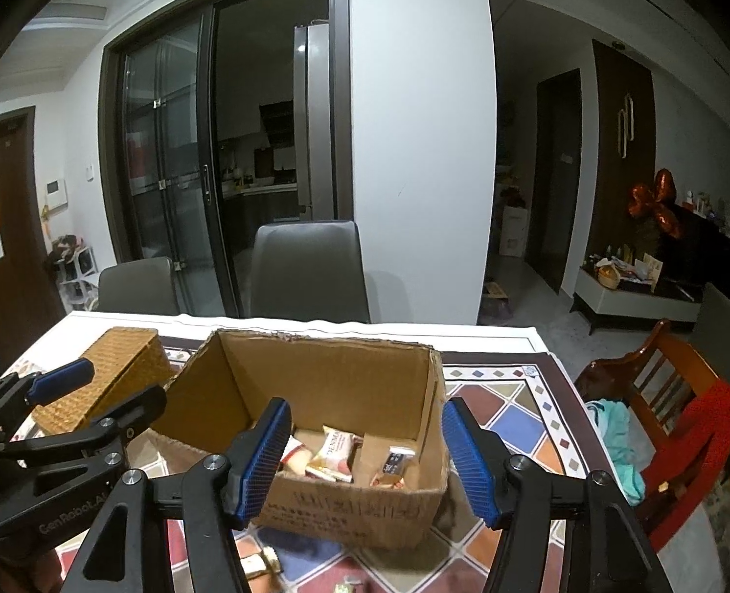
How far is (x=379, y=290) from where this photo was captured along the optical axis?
4.641ft

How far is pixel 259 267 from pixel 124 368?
71.3cm

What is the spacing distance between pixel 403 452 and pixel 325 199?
1290 mm

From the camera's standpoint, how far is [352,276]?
1.001 m

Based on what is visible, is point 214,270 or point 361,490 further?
point 214,270

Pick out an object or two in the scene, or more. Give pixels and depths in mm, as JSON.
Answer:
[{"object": "small pale wrapped snack", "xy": [260, 563], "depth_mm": 187}, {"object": "open brown cardboard box", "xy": [352, 515], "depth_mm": 167}]

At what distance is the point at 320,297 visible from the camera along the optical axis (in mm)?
1009

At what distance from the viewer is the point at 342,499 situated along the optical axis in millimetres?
155

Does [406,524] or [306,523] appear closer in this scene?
[406,524]

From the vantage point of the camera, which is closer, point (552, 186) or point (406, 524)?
point (406, 524)

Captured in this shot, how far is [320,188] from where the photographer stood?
4.576 feet

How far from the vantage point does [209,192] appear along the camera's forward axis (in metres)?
1.341

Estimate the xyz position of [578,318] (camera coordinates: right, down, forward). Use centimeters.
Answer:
(172.9, 14.0, 200.0)

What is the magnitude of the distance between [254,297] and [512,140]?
3.604m

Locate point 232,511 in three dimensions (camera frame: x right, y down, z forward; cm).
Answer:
(-3.4, 5.4, 5.7)

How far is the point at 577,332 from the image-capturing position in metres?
1.814

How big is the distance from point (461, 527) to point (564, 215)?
284.3cm

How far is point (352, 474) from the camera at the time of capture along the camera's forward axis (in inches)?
11.30
